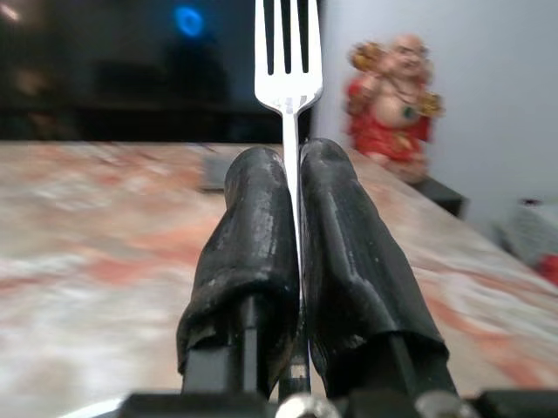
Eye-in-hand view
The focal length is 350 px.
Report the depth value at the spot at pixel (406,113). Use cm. 111.8
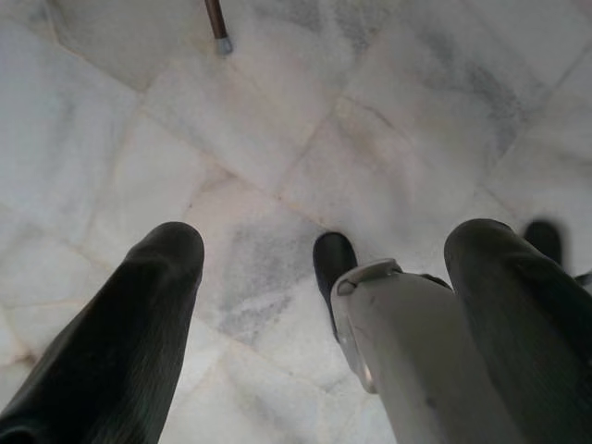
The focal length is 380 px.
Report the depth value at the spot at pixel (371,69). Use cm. 58.5
